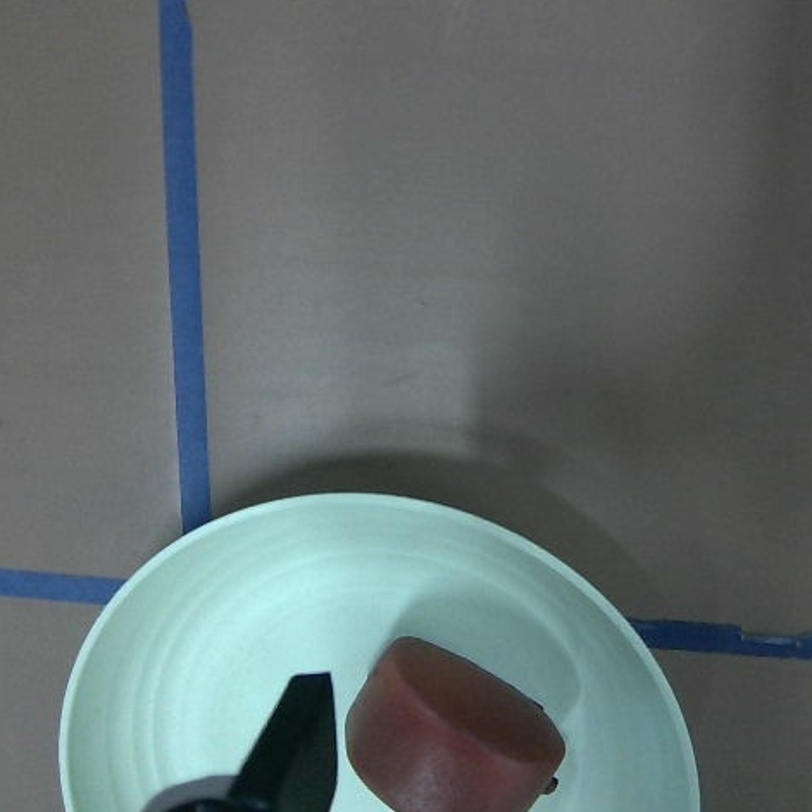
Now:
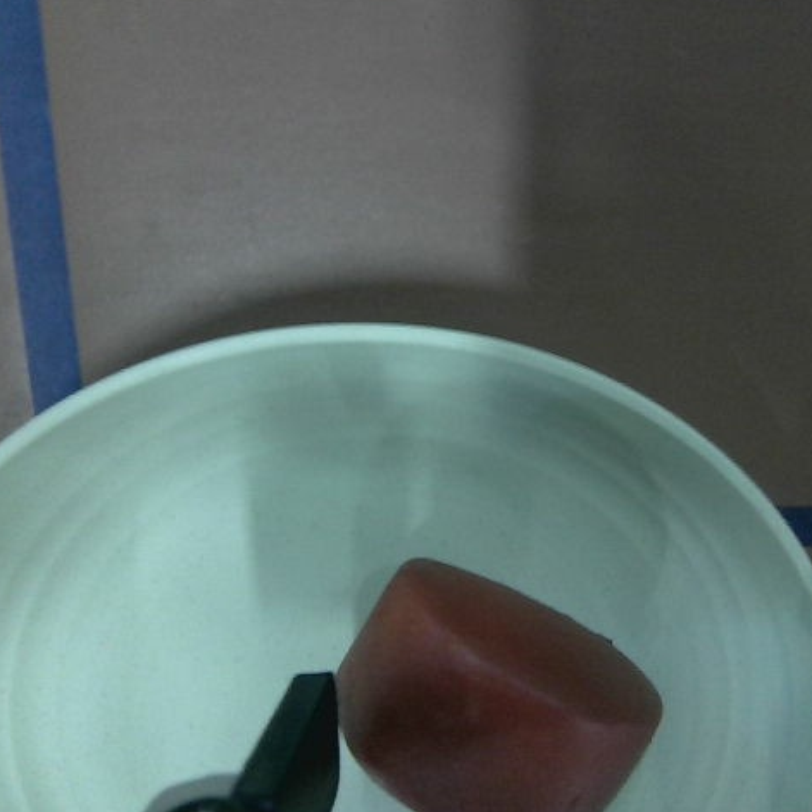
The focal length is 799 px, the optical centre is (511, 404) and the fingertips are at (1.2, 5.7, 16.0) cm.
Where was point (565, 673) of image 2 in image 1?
[490, 724]
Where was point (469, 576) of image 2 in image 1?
[441, 652]
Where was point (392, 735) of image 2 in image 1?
[375, 755]
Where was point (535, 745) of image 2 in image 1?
[464, 772]
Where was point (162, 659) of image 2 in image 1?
[247, 688]
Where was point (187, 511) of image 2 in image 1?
[267, 593]
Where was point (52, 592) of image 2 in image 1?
[184, 639]
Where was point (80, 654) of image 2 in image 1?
[198, 680]
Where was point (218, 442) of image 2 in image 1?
[286, 552]
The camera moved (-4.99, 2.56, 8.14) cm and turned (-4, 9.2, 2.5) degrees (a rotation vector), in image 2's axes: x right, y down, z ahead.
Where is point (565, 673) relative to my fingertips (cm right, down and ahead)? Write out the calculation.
In image 1: (490, 724)
Lens distortion: small
Corrected for the turn = (490, 724) rotated by (4, -9.2, -2.5) degrees = (375, 669)
Parallax in x = 375 − 565 = -190 px
Pixels from centre = 375 − 511 = -136 px
Depth = (focal length × move right − pixels from centre × move ahead) ÷ parallax = (799 × (-4.99) − (-136) × 8.14) ÷ (-190) = (-3987.01 − (-1107.04)) ÷ (-190) = -2879.97 ÷ (-190) = 15.2 cm
Right of the camera = (x − centre x) × depth ÷ focal length = (565 − 511) × 15.2 ÷ 799 = 1.0 cm
Down from the camera = (y − centre y) × depth ÷ focal length = (673 − 404) × 15.2 ÷ 799 = 5.1 cm
From the fingertips = (right, down, depth) − fingertips = (1.0, 5.1, 15.2) − (1.2, 5.7, 16.0) = (-0.2, -0.6, -0.8) cm
Would the fingertips close on that exact spot? yes
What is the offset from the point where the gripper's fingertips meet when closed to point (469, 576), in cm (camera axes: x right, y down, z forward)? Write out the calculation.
In image 1: (441, 652)
Lens distortion: small
Corrected for the turn = (441, 652) rotated by (4, -9.2, -2.5) degrees = (321, 603)
Parallax in x = 321 − 469 = -148 px
Pixels from centre = 321 − 511 = -190 px
Depth = (focal length × move right − pixels from centre × move ahead) ÷ parallax = (799 × (-4.99) − (-190) × 8.14) ÷ (-148) = (-3987.01 − (-1546.6)) ÷ (-148) = -2440.41 ÷ (-148) = 16.5 cm
Right of the camera = (x − centre x) × depth ÷ focal length = (469 − 511) × 16.5 ÷ 799 = -0.9 cm
Down from the camera = (y − centre y) × depth ÷ focal length = (576 − 404) × 16.5 ÷ 799 = 3.6 cm
From the fingertips = (right, down, depth) − fingertips = (-0.9, 3.6, 16.5) − (1.2, 5.7, 16.0) = (-2.1, -2.1, 0.5) cm
Would the fingertips close on that exact spot? no
